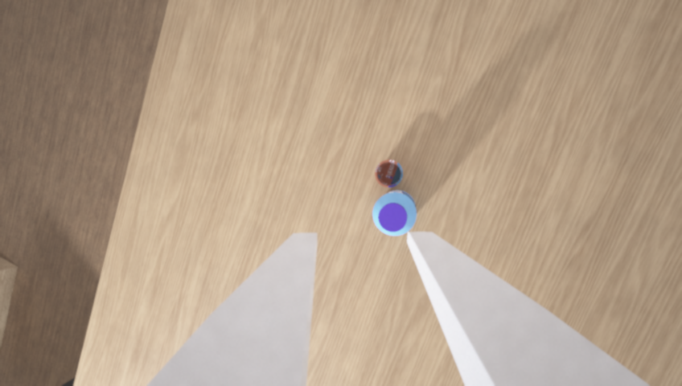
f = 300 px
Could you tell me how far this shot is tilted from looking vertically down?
14 degrees.
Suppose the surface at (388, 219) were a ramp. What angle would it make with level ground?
0 degrees.
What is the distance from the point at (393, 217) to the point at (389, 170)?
0.11 m.
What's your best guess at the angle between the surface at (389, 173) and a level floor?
0 degrees.
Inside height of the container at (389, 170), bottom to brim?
0.03 m.
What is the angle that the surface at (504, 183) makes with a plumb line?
90 degrees.
